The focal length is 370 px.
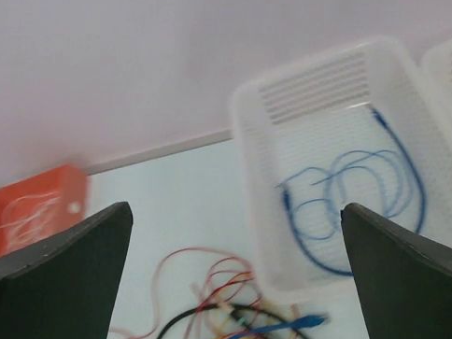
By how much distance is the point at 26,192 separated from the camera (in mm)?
774

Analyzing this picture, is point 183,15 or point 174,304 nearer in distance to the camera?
point 183,15

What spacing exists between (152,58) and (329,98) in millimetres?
291

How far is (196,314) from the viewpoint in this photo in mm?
530

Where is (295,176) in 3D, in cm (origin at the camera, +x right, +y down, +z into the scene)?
(11.1, 1.2, 57.8)

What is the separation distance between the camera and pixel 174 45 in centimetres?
53.7

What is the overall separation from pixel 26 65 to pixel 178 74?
23.1 centimetres

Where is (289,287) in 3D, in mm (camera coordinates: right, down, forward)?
(77, 144, 442)

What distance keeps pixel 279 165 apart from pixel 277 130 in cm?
6.7

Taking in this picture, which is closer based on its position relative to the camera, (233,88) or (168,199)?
(233,88)

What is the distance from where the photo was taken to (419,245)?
0.095m

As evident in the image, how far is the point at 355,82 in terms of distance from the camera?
57.5 centimetres

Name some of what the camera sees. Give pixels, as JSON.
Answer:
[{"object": "blue cable", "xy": [420, 194]}]

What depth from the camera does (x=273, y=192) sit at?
1.783 feet

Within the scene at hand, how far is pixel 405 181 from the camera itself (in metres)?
0.503

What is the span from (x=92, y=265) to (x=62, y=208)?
23.88 inches

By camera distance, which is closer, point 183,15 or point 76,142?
point 183,15

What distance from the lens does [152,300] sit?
22.48 inches
